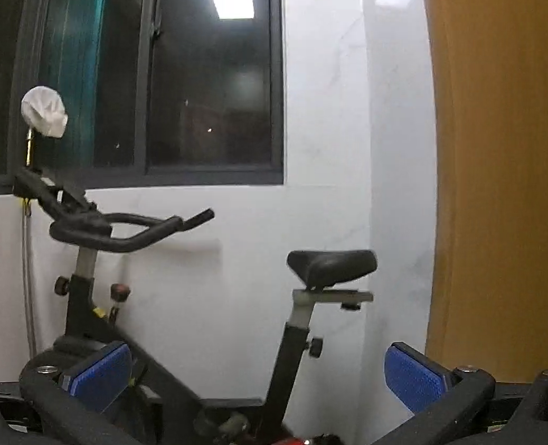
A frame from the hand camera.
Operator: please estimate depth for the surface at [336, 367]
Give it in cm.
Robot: 125.1 cm
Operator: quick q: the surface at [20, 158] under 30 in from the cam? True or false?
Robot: false
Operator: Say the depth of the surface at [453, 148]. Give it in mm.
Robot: 601 mm
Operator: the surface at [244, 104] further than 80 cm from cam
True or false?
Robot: true
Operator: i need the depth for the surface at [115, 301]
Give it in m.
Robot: 0.948 m
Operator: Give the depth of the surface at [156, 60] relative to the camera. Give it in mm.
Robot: 1297 mm
